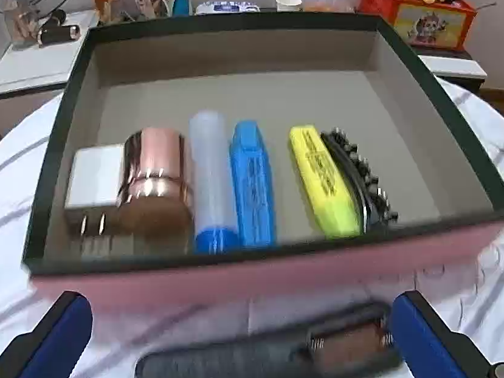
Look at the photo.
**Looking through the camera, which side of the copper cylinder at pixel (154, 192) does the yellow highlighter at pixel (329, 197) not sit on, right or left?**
left

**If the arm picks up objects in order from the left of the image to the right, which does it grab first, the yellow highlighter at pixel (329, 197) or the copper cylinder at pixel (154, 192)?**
the copper cylinder

